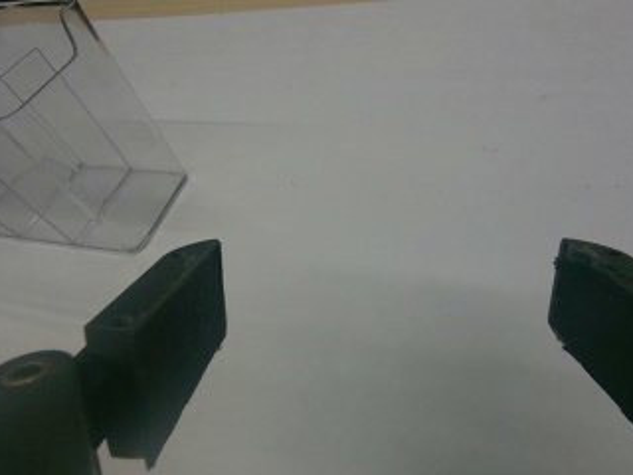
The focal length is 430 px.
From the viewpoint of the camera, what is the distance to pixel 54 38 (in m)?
0.201

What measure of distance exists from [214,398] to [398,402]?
71 millimetres

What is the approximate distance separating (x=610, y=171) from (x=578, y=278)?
0.137 meters

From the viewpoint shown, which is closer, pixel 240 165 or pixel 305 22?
pixel 240 165

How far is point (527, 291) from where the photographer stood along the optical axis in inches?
6.45

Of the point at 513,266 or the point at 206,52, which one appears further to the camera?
the point at 206,52

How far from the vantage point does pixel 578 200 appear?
0.182 metres

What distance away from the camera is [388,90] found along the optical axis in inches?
10.31

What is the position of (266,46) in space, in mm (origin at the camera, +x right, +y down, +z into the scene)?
(-38, -146, 331)

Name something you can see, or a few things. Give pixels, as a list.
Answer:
- clear box (50, 161)

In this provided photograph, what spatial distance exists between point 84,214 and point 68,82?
5.8 centimetres

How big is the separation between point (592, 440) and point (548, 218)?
90 millimetres

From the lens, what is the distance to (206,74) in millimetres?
327

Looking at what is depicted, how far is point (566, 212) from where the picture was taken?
181mm

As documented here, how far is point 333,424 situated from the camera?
153 millimetres

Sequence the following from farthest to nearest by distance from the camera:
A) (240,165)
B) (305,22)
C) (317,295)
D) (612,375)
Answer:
(305,22) > (240,165) > (317,295) > (612,375)

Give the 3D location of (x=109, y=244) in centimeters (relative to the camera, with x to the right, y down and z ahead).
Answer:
(-10.6, 0.4, 22.9)

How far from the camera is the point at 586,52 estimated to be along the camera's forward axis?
0.239 metres
